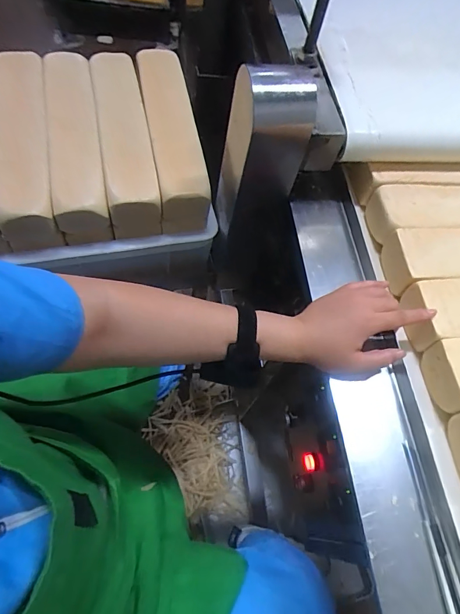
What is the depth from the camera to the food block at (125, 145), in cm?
59.8
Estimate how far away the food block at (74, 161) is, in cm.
57.6
